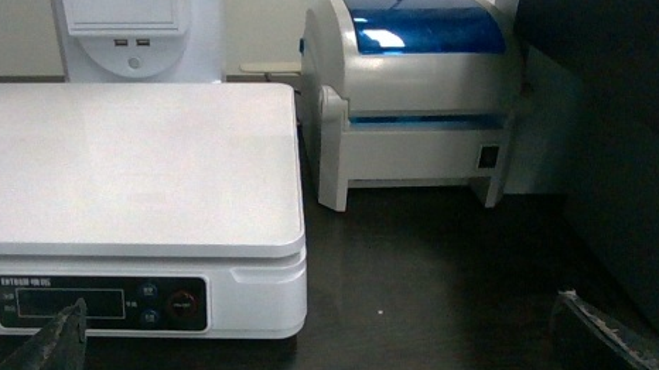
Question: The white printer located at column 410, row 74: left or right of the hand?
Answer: right

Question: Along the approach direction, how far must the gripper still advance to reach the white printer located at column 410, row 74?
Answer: approx. 15.1 in

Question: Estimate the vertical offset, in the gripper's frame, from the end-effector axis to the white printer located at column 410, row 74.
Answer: 3.2 in down

